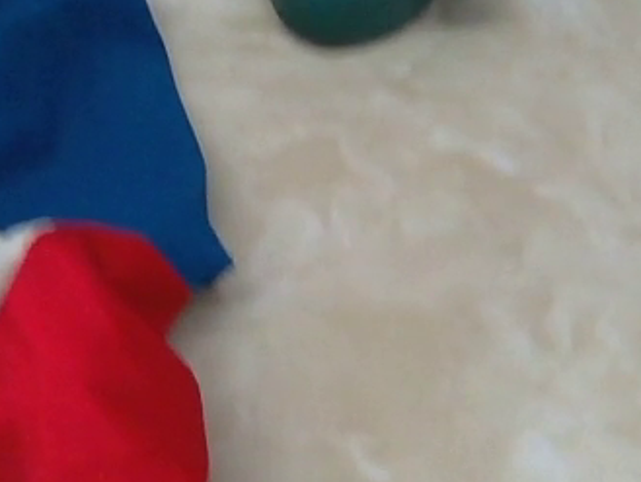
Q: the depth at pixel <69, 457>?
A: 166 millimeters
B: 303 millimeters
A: A
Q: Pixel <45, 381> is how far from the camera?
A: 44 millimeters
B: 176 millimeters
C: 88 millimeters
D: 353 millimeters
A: B
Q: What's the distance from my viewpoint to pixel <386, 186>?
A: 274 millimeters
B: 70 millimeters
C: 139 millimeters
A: A
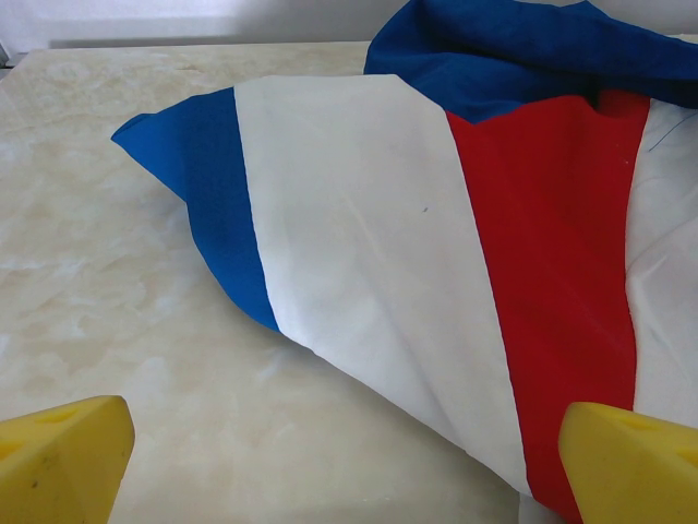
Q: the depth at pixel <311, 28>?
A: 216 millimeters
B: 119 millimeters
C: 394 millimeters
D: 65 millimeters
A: C
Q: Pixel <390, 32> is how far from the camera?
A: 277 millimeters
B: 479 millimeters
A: A
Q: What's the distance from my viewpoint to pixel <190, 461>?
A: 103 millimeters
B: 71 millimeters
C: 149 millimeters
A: C
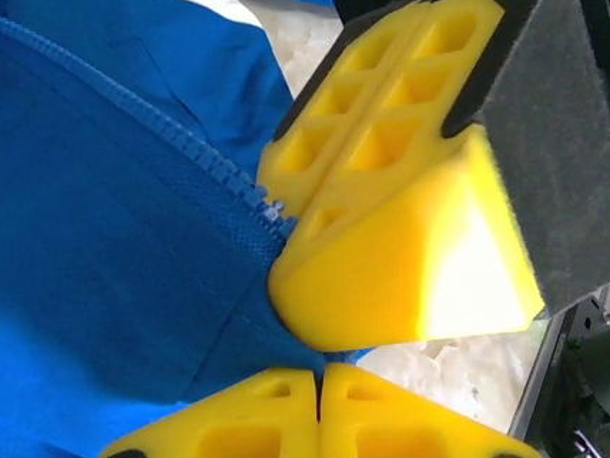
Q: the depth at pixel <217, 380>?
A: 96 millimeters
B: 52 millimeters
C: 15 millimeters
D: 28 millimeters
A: A
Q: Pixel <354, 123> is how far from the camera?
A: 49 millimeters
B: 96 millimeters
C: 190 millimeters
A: B
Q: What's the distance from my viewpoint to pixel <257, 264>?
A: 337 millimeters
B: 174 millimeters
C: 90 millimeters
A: C
